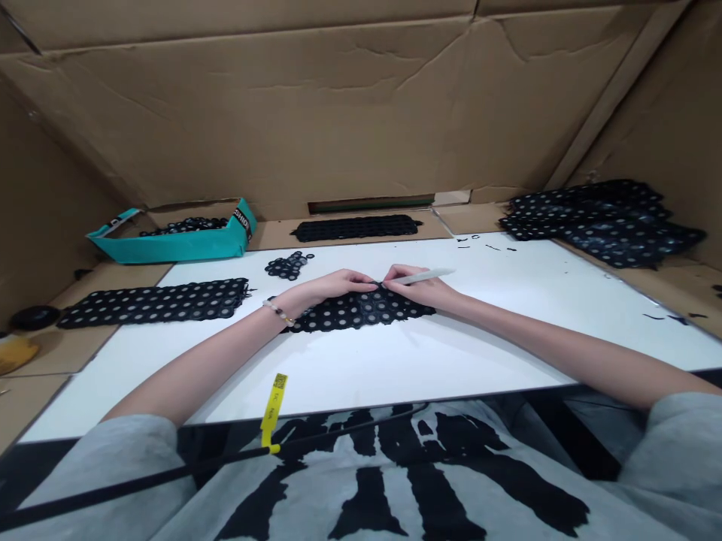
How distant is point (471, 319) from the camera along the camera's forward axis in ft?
1.133

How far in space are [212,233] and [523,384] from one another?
58.2 cm

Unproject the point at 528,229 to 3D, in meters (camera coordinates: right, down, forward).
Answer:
(0.385, -0.129, 0.584)

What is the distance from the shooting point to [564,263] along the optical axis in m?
0.499

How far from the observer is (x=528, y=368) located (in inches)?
12.50

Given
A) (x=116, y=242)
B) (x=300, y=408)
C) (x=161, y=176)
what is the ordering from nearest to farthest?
(x=300, y=408), (x=116, y=242), (x=161, y=176)

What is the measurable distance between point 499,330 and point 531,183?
0.637 metres

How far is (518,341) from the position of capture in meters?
0.328

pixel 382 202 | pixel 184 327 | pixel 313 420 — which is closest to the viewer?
pixel 313 420

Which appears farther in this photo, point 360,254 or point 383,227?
point 383,227

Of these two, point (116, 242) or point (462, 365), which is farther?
point (116, 242)

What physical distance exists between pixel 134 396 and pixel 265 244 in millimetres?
431

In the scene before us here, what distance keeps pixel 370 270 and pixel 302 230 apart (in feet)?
0.782

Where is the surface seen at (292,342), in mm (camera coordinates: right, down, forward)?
(-102, 141, 355)

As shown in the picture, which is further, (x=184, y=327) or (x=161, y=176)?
(x=161, y=176)

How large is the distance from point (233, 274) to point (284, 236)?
18.5cm

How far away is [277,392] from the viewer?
0.515 feet

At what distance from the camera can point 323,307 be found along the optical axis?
0.408 metres

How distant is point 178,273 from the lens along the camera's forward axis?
0.494 metres

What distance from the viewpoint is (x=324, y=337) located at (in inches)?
14.19

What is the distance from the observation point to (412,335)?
359 millimetres

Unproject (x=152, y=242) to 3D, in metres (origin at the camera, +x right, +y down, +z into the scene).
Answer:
(-0.417, -0.074, 0.459)

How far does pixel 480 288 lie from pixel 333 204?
47.5 centimetres
